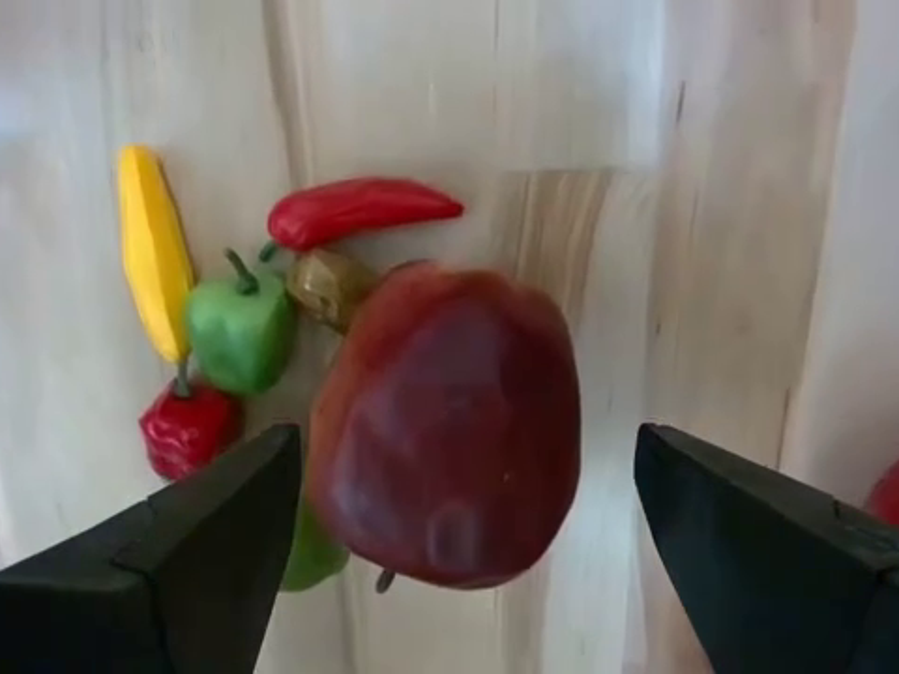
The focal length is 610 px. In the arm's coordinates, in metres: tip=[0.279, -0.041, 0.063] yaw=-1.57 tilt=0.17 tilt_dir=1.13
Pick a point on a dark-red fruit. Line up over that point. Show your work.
Dark-red fruit: at (448, 422)
Spot straight below the gripper: (477, 411)
Offset right in the image ≈ -0.006 m
Offset up in the image ≈ -0.002 m
Image right, in the arm's axes = (cos(yaw), sin(yaw)) = (cos(-1.57), sin(-1.57)) = (0.001, -1.000)
Image up, in the arm's axes = (-sin(yaw), cos(yaw)) = (1.000, 0.001)
Move = offset right · image right + offset up · image up = -0.006 · (0.001, -1.000) + (-0.002) · (1.000, 0.001) = (-0.002, 0.006) m
Target = tip + move = (0.279, -0.041) + (-0.002, 0.006) = (0.277, -0.035) m
Length of the move = √((-0.002)² + 0.006²) = 0.006 m
Lined up before moving (within 0.02 m)? 0.006 < 0.02, so yes
